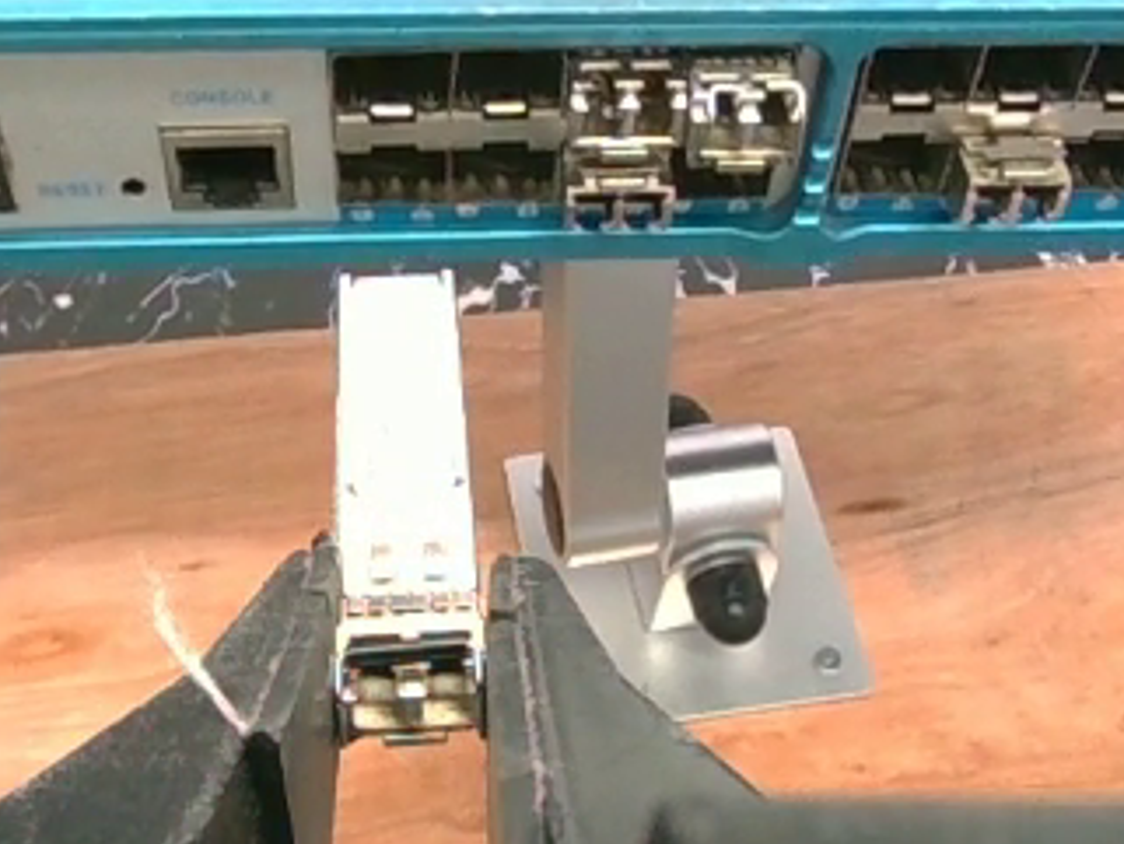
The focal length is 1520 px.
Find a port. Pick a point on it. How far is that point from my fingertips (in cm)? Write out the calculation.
Where the fingertips would meet: pixel (412, 592), depth ≈ 14.9 cm
Port: pixel (225, 159), depth ≈ 19.1 cm
Forward = object depth - fingertip depth = 19.1 - 14.9 = 4.2 cm
Right of the fingertips ≈ -2.6 cm
Down from the fingertips ≈ -4.9 cm
Distance = √(forward² + right² + down²) = √(4.2² + (-2.6)² + (-4.9)²) = 7.0 cm
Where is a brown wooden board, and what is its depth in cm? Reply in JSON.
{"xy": [1115, 642], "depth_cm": 48.4}
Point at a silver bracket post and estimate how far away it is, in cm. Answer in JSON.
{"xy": [660, 509], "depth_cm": 42.8}
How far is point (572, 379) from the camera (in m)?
0.39
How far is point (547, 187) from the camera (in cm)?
20.0
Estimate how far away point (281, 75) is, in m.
0.18
